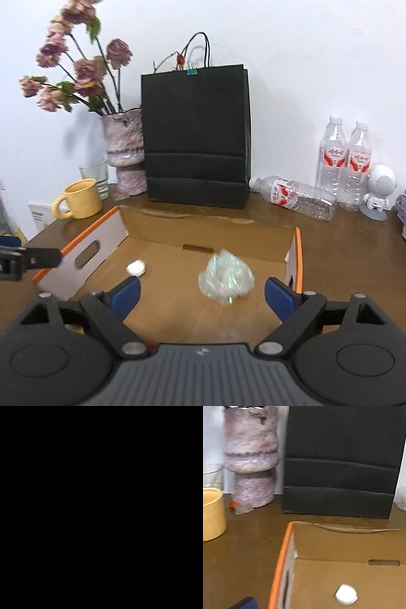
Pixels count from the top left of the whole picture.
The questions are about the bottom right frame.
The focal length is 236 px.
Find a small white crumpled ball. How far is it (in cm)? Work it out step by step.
Location: (346, 594)
Endpoints: (338, 588), (354, 602)
Apparent size = √((354 - 338)² + (602 - 588)²) = 21 px
Real size ≈ 3.1 cm
Distance from the camera = focal length × real size / apparent size = 236 × 3.1 / 21 = 34.8 cm
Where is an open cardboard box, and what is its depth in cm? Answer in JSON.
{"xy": [284, 569], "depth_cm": 28.9}
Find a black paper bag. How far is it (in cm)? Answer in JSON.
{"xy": [344, 456], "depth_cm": 48.0}
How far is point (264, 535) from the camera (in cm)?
45.5
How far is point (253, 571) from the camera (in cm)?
36.6
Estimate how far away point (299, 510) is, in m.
0.54
